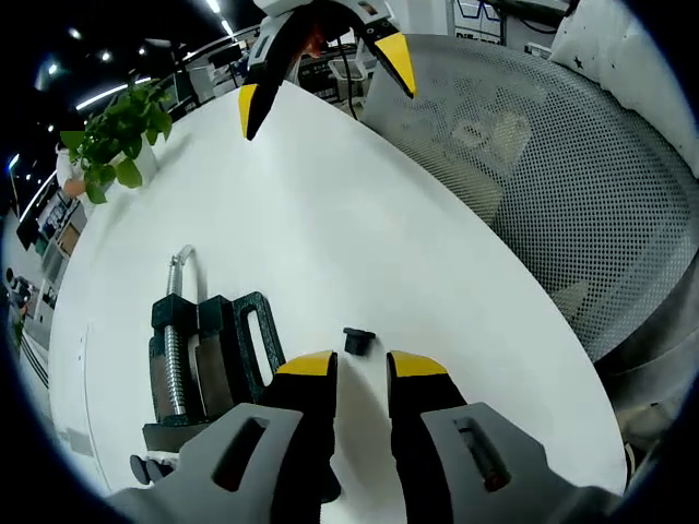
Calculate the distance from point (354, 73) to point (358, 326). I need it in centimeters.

Approx. 237.5 cm

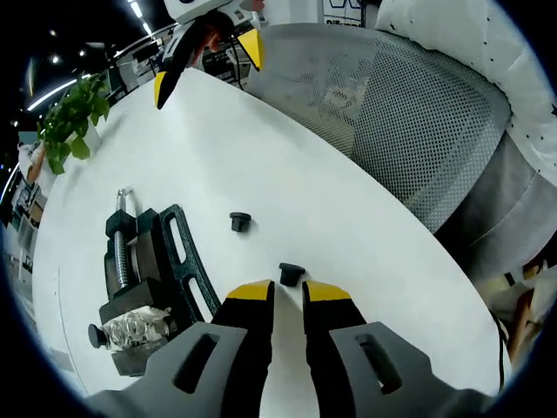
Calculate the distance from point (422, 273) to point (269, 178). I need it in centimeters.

Approx. 17.6 cm

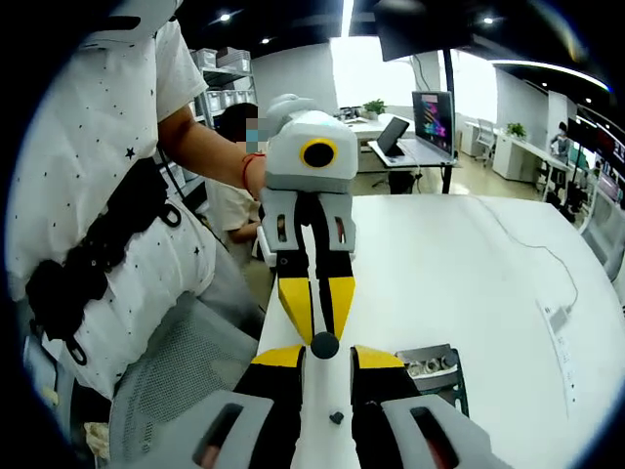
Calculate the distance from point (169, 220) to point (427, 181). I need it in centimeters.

Approx. 217.2 cm

